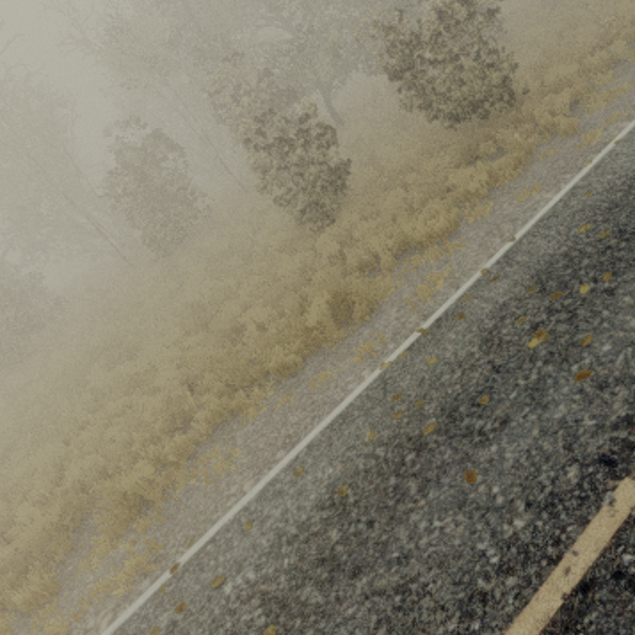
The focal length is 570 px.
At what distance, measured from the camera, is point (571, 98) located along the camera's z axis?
1095 centimetres

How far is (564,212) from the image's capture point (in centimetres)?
738

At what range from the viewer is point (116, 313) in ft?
63.5

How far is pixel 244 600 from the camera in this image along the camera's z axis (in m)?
5.47

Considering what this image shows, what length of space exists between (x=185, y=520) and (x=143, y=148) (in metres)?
17.1

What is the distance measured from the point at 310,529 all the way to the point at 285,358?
342 cm

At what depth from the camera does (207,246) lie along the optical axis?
19.9 meters

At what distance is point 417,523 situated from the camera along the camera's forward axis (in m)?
4.84

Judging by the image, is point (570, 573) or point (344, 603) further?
point (344, 603)

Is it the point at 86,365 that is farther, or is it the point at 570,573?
the point at 86,365

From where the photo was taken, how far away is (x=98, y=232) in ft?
77.8

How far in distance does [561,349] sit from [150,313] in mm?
12938

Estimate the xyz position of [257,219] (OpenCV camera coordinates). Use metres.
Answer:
(-1.91, -3.23, 18.32)

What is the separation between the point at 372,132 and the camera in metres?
19.3

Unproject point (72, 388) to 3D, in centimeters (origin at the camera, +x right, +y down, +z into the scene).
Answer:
(-634, 174, 1574)

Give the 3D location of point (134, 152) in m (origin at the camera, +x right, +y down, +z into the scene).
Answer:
(-7.16, -6.60, 22.41)

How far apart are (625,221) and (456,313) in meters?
2.26

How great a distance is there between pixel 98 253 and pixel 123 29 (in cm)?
1044

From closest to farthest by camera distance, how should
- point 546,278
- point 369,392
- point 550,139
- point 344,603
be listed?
point 344,603 < point 546,278 < point 369,392 < point 550,139

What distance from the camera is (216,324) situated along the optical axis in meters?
11.5

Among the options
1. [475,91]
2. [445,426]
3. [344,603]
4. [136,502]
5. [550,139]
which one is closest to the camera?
[344,603]

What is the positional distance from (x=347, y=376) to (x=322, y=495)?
220cm

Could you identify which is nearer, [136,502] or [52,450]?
[136,502]
